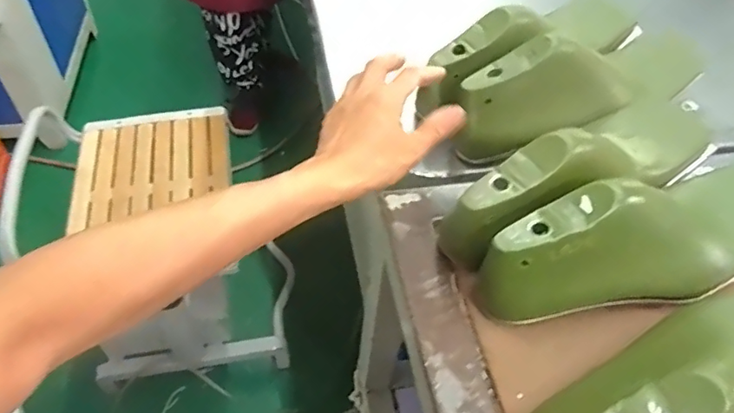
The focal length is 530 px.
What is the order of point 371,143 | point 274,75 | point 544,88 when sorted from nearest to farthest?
point 371,143
point 544,88
point 274,75

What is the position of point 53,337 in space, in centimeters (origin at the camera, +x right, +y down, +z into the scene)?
(-17.0, 7.1, 26.6)

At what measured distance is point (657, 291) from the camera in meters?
0.413

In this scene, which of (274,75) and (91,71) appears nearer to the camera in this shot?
(274,75)

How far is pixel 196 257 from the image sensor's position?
1.044ft

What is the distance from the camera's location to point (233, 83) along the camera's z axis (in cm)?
160.8

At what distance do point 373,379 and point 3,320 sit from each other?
59.0 centimetres

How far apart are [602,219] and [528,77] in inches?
6.70

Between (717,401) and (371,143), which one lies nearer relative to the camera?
(717,401)

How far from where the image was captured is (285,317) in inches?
44.16

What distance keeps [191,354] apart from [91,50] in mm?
1391

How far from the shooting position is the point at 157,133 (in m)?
0.991

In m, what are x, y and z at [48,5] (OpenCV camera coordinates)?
(-0.969, -0.611, 1.537)

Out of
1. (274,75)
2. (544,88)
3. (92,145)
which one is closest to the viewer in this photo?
(544,88)

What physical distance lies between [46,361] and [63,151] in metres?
1.427

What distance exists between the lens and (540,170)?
389 mm

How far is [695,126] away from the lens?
48.8 cm

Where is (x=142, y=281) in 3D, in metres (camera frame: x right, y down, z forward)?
(-0.131, 0.044, 0.296)

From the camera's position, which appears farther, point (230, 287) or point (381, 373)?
point (230, 287)

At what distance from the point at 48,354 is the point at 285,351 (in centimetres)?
85.2

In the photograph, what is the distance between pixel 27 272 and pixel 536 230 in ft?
1.022

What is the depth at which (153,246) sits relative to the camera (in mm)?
299

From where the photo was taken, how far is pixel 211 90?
1821mm
